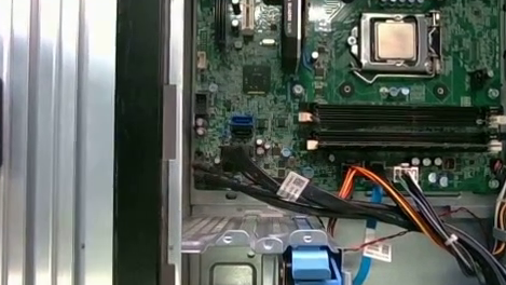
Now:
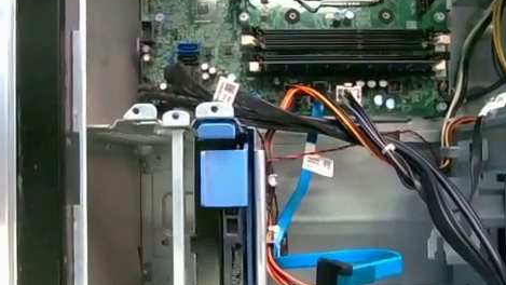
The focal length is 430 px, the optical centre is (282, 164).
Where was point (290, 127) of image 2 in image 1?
[352, 216]
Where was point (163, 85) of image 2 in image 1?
[217, 160]
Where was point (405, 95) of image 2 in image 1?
[457, 171]
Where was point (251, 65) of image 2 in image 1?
[309, 143]
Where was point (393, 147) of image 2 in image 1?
[455, 237]
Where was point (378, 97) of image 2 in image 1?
[432, 175]
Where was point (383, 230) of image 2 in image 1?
out of view
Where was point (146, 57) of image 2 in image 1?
[200, 131]
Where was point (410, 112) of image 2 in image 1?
[462, 188]
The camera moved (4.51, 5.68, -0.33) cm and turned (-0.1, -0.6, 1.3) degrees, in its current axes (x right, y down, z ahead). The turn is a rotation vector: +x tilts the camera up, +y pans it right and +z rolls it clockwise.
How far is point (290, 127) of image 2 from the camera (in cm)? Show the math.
Match in image 1: (352, 216)
Lens distortion: small
Corrected for the turn = (352, 216) rotated by (0.1, 0.6, -1.3) degrees = (358, 214)
Shift in y = 214 - 127 = 87 px
Pixels from centre = 214 - 164 = 50 px
Depth = (focal length * move down - pixels from centre * move ahead) / shift = (430 * 5.68 - 50 * (-0.33)) / 87 = (2442.4 - (-16.5)) / 87 = 2458.9 / 87 = 28.3 cm
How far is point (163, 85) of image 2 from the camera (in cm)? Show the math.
Match in image 1: (217, 160)
Lens distortion: small
Corrected for the turn = (217, 160) rotated by (0.1, 0.6, -1.3) degrees = (222, 161)
Shift in y = 161 - 85 = 76 px
Pixels from centre = 161 - 164 = -3 px
Depth = (focal length * move down - pixels from centre * move ahead) / shift = (430 * 5.68 - (-3) * (-0.33)) / 76 = (2442.4 - 0.99) / 76 = 2441.41 / 76 = 32.1 cm
